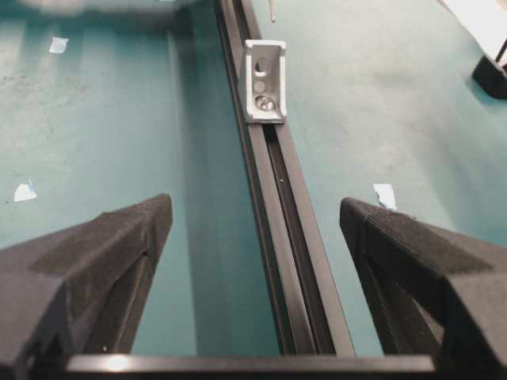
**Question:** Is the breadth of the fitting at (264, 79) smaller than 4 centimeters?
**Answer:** yep

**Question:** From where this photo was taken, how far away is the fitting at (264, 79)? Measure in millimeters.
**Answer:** 246 millimeters

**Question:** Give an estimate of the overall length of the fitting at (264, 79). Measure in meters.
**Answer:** 0.04 meters

